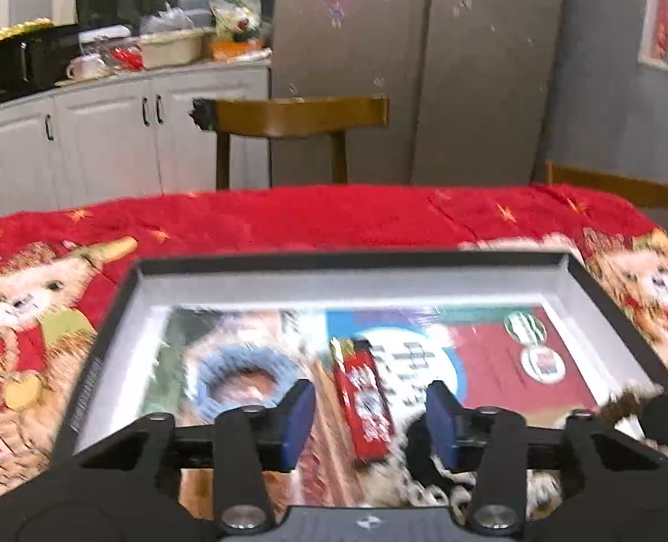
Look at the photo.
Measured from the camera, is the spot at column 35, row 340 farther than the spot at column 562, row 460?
yep

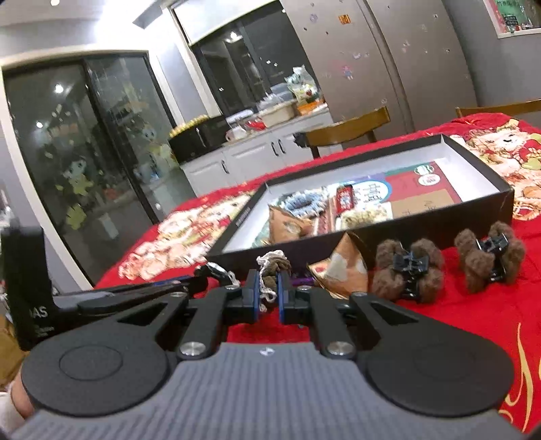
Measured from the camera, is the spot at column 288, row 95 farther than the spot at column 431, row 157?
yep

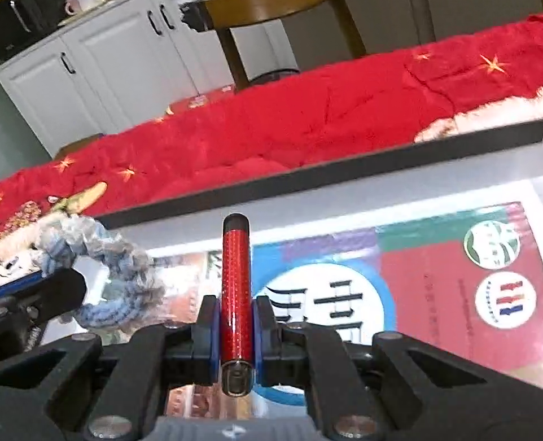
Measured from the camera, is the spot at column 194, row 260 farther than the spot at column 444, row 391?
yep

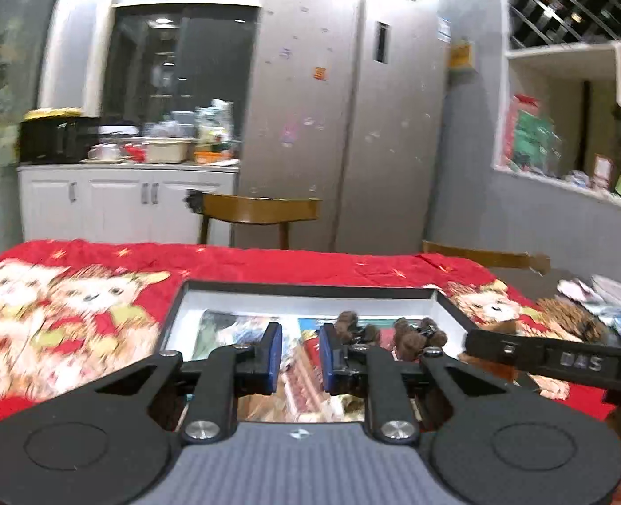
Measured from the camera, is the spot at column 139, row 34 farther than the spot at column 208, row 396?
yep

